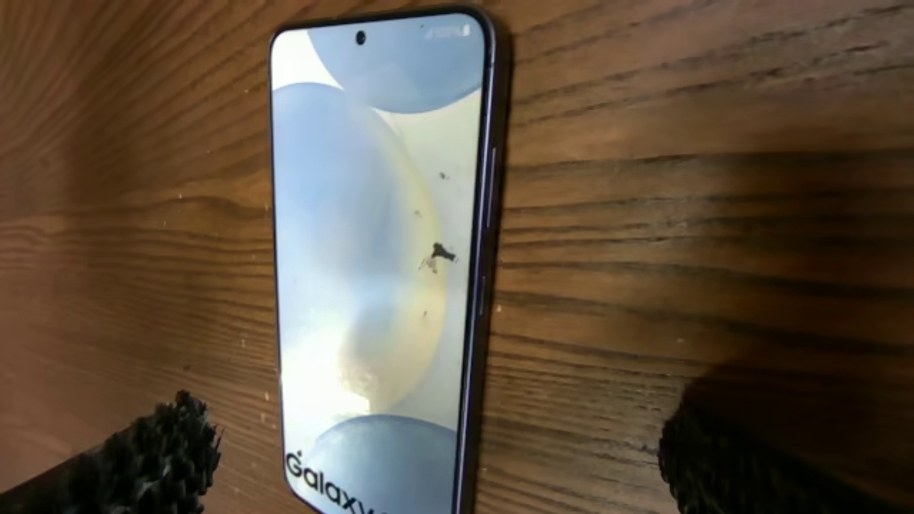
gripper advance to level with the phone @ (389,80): 4.7 centimetres
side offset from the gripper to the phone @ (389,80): 1.6 centimetres to the left
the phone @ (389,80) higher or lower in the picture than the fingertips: higher
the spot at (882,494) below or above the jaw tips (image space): below
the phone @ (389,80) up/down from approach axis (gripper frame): 6.3 centimetres up
